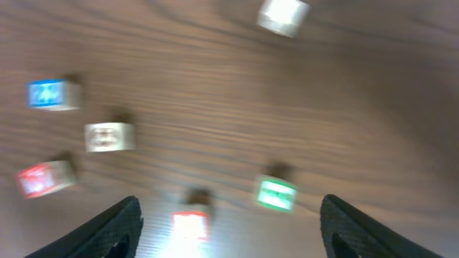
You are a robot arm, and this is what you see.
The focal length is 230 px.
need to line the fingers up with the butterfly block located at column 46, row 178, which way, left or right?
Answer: Left.
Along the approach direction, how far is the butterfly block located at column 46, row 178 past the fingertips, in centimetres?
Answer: Roughly 13.0cm.
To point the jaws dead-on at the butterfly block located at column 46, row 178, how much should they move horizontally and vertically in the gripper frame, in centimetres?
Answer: Left 19.5cm, down 8.1cm.
